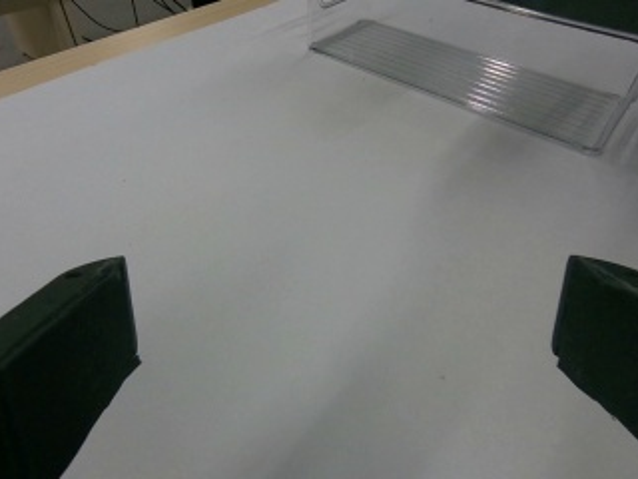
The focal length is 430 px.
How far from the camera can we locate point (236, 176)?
0.266 metres

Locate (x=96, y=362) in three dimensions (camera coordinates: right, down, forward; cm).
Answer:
(-3.9, 2.1, 7.4)

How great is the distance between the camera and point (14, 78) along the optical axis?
0.368m

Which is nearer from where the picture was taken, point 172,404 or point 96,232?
point 172,404

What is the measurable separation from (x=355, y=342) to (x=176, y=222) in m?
0.118

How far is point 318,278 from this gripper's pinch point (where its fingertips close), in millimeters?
102

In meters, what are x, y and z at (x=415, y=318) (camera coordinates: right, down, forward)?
(0.045, 0.037, 0.202)

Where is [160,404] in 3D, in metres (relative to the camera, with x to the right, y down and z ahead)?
(-0.062, 0.065, 0.168)

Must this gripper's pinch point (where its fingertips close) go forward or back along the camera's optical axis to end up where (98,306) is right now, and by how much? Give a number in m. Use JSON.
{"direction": "back", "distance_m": 0.039}

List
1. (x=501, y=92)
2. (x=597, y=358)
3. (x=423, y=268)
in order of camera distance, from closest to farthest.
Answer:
(x=597, y=358) → (x=423, y=268) → (x=501, y=92)

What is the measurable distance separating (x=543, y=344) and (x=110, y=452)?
7.24 inches

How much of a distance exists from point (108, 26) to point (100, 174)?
6.117 feet

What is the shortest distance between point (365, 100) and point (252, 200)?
141 millimetres

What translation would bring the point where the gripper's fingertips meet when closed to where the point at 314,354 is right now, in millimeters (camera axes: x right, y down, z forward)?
(-9, 42, 73)

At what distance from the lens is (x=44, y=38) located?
151.8cm

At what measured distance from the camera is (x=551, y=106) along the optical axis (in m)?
0.335

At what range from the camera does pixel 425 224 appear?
0.806ft

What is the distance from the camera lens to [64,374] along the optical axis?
0.216 ft

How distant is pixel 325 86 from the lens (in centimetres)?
34.8

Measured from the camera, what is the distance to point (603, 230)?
0.249m

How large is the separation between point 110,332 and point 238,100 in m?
0.279

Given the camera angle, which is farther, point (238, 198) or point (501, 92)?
point (501, 92)

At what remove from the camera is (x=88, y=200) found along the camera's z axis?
0.245 meters

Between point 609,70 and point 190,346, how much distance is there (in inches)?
14.21

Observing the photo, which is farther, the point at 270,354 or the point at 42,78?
the point at 42,78

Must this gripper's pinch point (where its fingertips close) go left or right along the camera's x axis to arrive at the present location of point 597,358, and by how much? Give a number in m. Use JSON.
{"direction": "right", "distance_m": 0.046}

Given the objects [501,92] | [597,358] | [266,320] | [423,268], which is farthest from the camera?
[501,92]
